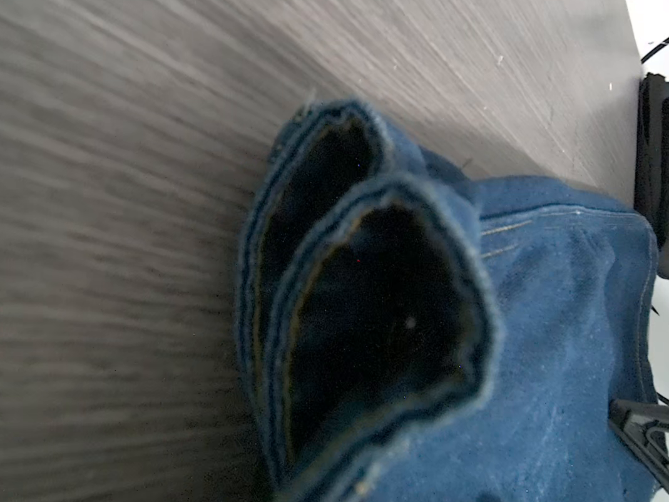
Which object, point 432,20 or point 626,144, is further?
point 626,144

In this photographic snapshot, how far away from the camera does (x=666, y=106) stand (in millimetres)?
528

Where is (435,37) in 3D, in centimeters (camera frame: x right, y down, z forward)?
(3.5, -7.1, 15.1)

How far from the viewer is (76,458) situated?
0.066 metres

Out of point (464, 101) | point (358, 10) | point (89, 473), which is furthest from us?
point (464, 101)

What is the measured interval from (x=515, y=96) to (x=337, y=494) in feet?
0.655

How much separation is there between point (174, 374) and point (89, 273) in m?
0.025

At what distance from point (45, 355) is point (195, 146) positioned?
1.69 inches

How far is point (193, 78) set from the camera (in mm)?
79

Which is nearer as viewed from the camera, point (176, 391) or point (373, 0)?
point (176, 391)

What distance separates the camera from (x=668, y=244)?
0.496 metres

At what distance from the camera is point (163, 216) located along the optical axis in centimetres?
7.6

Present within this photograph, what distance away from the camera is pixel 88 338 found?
67 mm

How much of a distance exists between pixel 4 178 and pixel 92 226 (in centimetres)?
1.4

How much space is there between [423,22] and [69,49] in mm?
116

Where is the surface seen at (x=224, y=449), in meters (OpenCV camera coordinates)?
(-0.024, 0.040, 0.089)

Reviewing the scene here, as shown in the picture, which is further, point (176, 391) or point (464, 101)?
point (464, 101)

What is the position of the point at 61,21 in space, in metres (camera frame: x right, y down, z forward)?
(-0.043, -0.033, 0.061)

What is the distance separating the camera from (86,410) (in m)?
0.067

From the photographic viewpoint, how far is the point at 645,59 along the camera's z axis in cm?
58.2

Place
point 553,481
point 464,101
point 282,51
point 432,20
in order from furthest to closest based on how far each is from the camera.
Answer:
1. point 553,481
2. point 464,101
3. point 432,20
4. point 282,51

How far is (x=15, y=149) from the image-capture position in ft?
0.189
